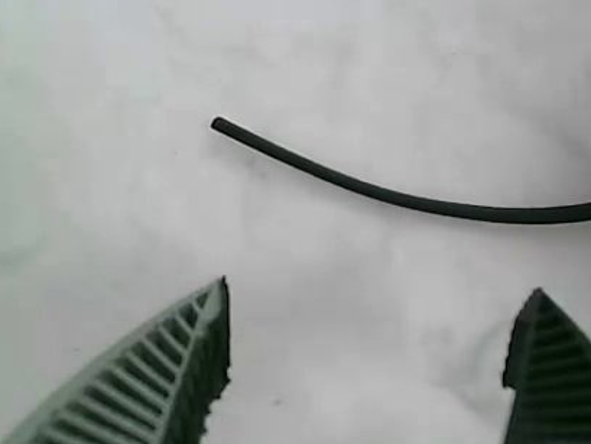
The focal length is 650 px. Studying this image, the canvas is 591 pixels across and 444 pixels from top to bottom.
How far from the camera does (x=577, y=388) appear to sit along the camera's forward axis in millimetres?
100

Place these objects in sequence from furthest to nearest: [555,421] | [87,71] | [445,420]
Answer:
[87,71], [445,420], [555,421]

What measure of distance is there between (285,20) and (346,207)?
0.189 feet

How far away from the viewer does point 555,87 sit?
0.171 m

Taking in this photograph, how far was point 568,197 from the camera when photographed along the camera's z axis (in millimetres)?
166

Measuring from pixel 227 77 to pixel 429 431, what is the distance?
0.108 meters

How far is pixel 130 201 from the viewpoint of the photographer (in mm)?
184

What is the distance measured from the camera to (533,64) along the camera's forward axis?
0.173 m

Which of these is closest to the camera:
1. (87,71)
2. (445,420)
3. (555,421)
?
(555,421)

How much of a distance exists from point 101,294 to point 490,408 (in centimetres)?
10.5

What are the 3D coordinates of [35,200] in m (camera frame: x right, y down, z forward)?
(-0.076, -0.006, 0.189)

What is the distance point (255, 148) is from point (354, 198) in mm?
31

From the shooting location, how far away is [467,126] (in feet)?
0.570

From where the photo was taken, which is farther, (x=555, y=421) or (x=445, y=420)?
(x=445, y=420)

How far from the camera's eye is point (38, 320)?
0.183 metres

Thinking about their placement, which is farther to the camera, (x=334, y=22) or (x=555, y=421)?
(x=334, y=22)

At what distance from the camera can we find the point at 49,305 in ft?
0.600

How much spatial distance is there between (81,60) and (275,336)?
3.99 inches

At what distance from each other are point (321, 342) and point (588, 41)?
10.5 cm

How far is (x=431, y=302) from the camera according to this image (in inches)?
6.59

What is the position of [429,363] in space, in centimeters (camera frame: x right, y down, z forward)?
(3.3, 3.5, 16.4)

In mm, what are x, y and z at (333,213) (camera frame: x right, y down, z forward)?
(10, -2, 174)
